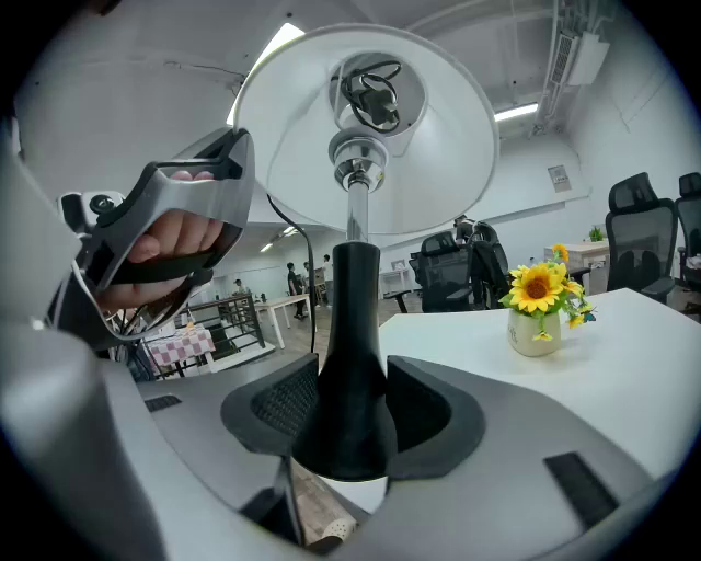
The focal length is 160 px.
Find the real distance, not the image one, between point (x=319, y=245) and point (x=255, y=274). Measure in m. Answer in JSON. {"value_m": 2.540}
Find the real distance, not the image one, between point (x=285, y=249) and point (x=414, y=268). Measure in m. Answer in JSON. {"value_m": 4.304}
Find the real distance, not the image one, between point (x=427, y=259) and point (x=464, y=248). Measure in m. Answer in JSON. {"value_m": 0.345}
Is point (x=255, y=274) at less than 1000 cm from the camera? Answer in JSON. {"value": true}
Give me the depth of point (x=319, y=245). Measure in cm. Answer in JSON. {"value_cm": 510.3}
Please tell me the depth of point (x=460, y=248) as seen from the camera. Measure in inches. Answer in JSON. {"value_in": 44.6}
